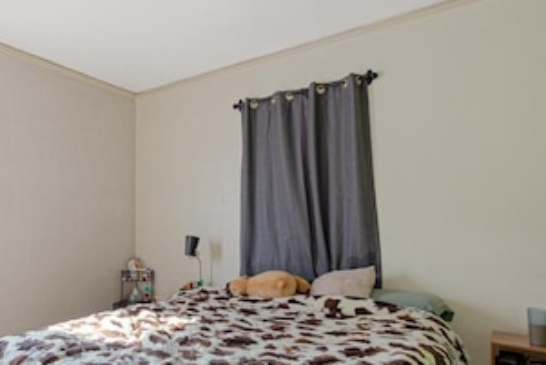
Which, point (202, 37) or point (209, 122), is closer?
point (202, 37)

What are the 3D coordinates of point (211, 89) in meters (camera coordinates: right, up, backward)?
(-0.59, 0.81, -3.88)

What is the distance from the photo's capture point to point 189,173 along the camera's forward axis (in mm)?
3916

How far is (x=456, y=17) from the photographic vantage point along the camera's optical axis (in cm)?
314

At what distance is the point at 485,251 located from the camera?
2995 millimetres

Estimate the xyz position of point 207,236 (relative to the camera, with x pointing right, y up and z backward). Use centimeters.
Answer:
(-61, -48, -380)

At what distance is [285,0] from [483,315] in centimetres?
219

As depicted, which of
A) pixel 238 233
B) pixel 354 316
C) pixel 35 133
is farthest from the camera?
pixel 238 233

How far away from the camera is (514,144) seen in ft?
9.76

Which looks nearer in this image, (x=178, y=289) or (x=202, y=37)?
(x=202, y=37)

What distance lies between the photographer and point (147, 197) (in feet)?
13.5

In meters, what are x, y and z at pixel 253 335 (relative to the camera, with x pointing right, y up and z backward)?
(-0.13, -0.75, -2.18)

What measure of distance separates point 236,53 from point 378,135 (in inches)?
48.5

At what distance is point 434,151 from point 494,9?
868 mm

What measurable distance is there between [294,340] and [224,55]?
2.31m

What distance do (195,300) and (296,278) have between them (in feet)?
2.39

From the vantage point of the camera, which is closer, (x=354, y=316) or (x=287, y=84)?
(x=354, y=316)

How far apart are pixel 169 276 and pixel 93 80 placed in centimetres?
194

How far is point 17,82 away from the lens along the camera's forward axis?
2.99 metres

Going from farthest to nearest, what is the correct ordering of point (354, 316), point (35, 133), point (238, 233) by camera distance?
1. point (238, 233)
2. point (35, 133)
3. point (354, 316)

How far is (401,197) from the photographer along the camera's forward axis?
3.20 m

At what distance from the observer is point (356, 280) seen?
300 cm

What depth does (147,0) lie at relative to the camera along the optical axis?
2.58 m
